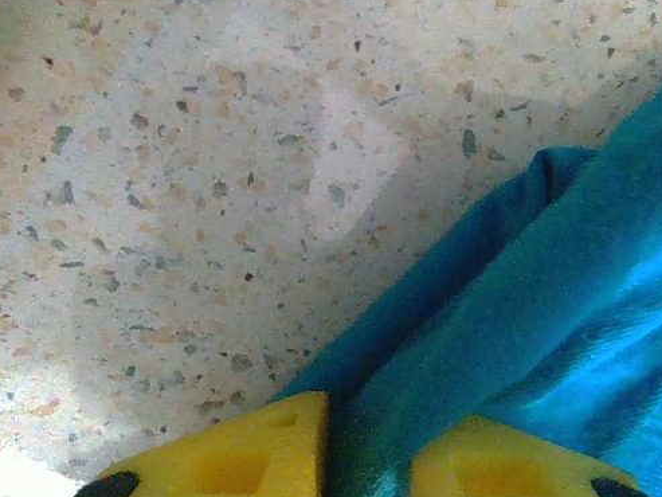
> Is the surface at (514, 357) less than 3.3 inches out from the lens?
yes
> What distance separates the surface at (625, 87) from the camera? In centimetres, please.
approx. 9.9 centimetres
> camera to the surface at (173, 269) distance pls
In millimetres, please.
approx. 91 millimetres
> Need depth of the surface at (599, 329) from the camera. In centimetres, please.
approx. 7.9 centimetres
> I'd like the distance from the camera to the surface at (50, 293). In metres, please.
approx. 0.088 metres
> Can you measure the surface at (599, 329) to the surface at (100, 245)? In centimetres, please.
approx. 8.1 centimetres
